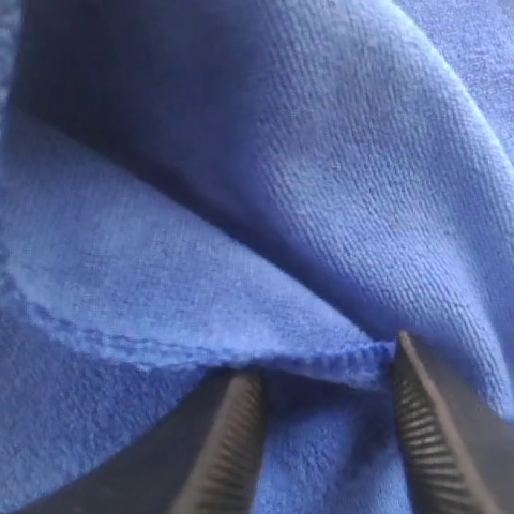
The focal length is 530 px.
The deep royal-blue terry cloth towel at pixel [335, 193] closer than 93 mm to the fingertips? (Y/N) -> Y.
